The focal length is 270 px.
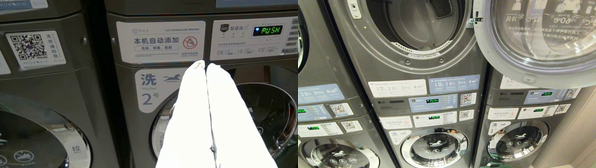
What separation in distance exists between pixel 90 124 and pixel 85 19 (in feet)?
1.016

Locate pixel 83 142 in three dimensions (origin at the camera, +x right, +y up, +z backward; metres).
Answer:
(-0.191, -0.171, -0.807)

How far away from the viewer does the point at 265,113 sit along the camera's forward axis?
776 mm

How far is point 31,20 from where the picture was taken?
0.557m

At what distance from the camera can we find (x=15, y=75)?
0.633m

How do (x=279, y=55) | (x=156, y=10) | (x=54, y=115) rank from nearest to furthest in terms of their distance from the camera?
(x=156, y=10), (x=279, y=55), (x=54, y=115)

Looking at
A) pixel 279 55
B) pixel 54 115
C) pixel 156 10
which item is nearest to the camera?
pixel 156 10

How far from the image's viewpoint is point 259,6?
0.535 meters

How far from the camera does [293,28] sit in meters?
0.574

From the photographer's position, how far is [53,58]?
61.4 centimetres

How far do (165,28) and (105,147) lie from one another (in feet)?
1.519

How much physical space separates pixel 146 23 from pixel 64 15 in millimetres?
165

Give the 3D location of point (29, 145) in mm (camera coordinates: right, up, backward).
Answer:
(-342, -179, -811)

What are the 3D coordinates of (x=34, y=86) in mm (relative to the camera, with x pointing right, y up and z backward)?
(-266, -6, -660)

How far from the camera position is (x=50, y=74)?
2.109ft

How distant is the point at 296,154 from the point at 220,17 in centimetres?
68.3

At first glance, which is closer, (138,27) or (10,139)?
(138,27)

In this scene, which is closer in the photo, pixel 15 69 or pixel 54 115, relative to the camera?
pixel 15 69

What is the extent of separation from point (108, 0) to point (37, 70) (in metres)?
0.231

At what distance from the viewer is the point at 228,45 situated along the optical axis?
0.594 m

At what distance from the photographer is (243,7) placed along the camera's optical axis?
535 mm

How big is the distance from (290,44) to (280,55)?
1.27 inches
